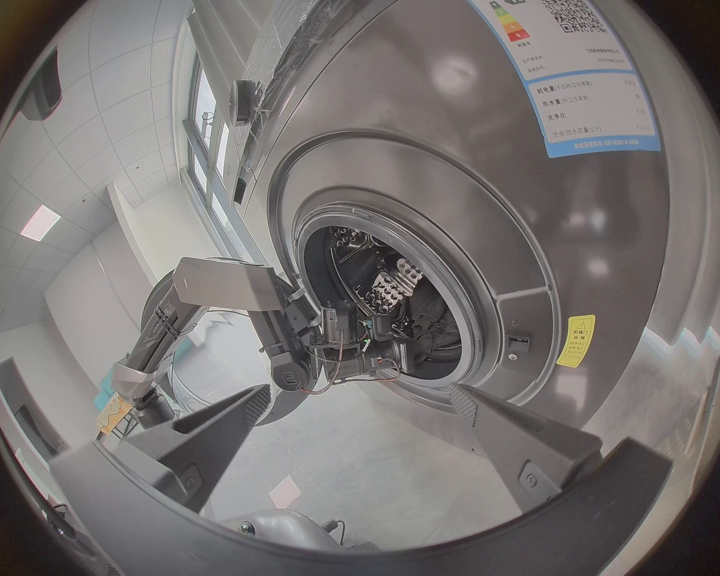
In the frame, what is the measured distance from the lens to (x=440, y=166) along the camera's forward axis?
0.100m

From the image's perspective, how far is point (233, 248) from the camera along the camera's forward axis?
3.183m

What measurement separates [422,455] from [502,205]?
0.613 m

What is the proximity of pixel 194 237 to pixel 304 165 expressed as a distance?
13.533 feet

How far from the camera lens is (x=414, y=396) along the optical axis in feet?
1.168

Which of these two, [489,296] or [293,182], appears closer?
[489,296]

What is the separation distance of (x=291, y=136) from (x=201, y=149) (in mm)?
3026

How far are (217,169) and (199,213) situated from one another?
1.434 m

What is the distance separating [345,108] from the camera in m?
0.105

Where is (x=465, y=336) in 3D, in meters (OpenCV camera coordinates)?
(0.103, 0.048, 0.174)

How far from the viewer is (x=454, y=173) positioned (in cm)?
9.6

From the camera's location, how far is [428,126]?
0.282ft

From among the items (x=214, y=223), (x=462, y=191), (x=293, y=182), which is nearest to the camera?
(x=462, y=191)

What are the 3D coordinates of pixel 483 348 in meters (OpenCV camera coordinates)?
(0.121, 0.059, 0.165)

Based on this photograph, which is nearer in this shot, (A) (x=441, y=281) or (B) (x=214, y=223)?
(A) (x=441, y=281)

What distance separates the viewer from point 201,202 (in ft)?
8.989

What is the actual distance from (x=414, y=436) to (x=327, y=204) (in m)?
0.632

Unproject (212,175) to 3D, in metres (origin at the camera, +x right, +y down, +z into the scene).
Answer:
(-1.910, -1.450, 1.925)

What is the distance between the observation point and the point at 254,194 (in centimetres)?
28.1

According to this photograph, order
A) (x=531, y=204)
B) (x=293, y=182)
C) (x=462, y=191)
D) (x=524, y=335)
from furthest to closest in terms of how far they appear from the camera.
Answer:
1. (x=293, y=182)
2. (x=524, y=335)
3. (x=462, y=191)
4. (x=531, y=204)

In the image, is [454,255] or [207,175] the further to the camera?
[207,175]

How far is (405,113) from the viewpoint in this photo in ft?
0.289

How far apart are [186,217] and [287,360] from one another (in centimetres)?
424.4
